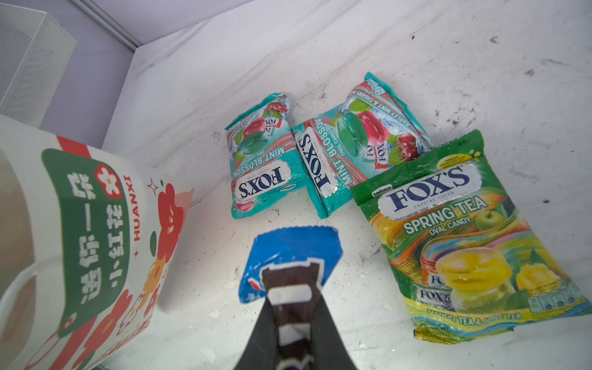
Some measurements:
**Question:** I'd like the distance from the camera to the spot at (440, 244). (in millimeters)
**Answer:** Around 193 millimeters.

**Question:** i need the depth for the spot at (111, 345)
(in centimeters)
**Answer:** Looks like 21.2 centimeters.

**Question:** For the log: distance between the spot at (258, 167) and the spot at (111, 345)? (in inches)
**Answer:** Looks like 9.4 inches.

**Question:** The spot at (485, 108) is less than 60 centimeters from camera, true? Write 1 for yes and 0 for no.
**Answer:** 1

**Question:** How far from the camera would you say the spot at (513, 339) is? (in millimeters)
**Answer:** I'd say 182 millimeters.

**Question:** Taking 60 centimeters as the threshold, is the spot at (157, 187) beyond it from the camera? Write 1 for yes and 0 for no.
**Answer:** 0

